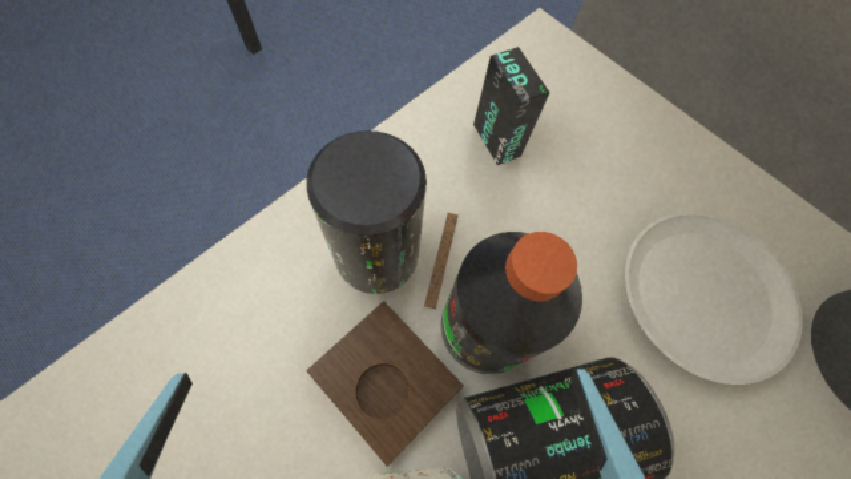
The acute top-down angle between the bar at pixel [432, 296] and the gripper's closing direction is 76°.
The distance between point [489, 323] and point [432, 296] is 11.7 cm.
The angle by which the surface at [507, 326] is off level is 53°.
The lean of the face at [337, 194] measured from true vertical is 90°.
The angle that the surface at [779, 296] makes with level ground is 33°.
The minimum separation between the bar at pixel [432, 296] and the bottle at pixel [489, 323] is 0.6 cm.
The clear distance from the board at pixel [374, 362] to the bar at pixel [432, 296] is 2.1 cm.
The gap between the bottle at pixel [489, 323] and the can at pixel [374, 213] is 3.4 cm.
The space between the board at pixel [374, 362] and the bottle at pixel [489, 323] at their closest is 1.0 cm.
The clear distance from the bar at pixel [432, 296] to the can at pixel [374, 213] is 1.3 cm.
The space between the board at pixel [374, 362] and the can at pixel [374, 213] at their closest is 0.7 cm.
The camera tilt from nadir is 23°.
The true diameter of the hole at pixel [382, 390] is 3.6 cm.
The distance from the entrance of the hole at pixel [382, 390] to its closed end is 1.0 cm.
